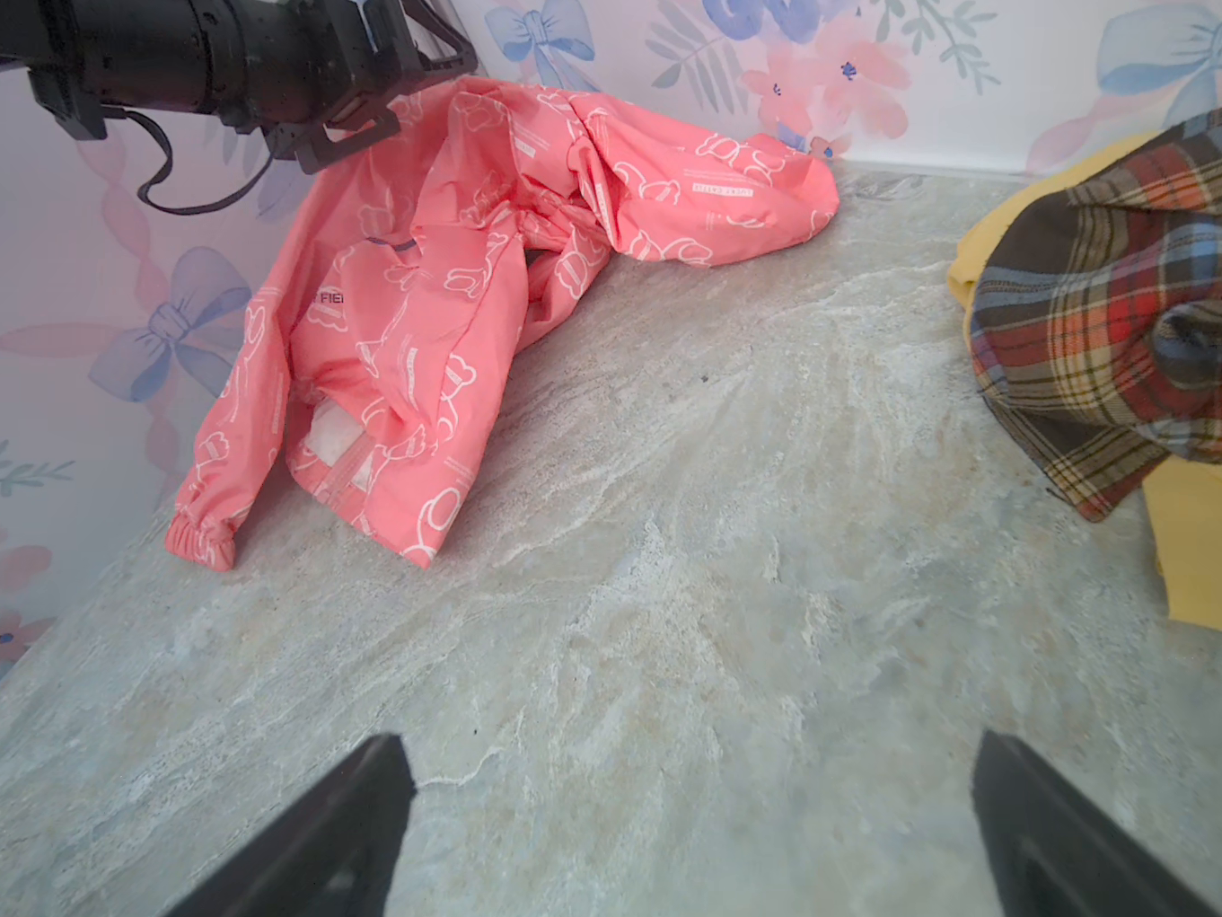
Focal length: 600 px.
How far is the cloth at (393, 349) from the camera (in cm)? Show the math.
Actual size ≈ 49.5 cm
Edge pixels: (166, 543), (665, 117)
Size in pixels = √((665 - 166)² + (543 - 117)²) = 656 px
Distance from the camera = focal length · actual size / size in pixels = 600 · 49.5 / 656 = 45.3 cm
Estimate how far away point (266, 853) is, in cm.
6.9
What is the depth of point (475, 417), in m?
0.381
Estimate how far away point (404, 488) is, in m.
0.376
